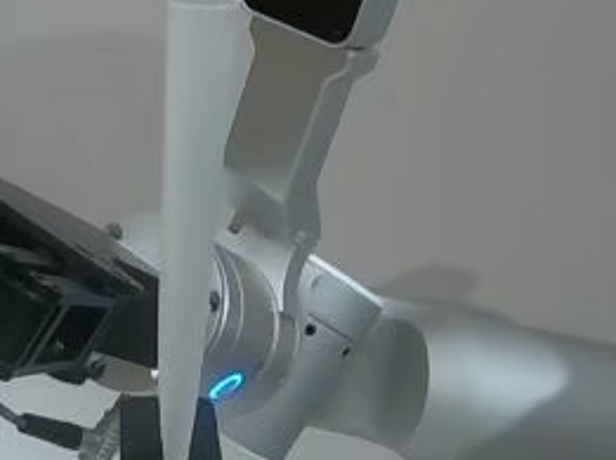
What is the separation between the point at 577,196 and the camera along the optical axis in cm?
76.8

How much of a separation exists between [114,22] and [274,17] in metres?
0.486

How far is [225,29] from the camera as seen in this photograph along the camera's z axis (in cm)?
14.4

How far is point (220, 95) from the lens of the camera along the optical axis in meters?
0.146

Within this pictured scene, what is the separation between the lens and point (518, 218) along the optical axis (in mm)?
775

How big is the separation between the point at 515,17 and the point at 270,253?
1.525ft

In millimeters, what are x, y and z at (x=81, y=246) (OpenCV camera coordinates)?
(-51, 4, 204)

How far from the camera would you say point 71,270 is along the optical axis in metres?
0.186

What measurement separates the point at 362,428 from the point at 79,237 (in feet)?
0.677

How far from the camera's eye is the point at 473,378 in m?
0.383

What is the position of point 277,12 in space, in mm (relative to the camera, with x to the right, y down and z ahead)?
(-10, -66, 284)

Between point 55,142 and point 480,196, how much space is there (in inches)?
13.79

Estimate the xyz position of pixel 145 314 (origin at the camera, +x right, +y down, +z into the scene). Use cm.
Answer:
(-3.6, 1.9, 20.5)

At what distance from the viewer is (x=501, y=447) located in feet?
1.283

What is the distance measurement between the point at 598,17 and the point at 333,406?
45.8 cm

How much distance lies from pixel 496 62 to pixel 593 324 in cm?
23.0

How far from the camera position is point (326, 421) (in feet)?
1.262

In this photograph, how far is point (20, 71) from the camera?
29.63 inches
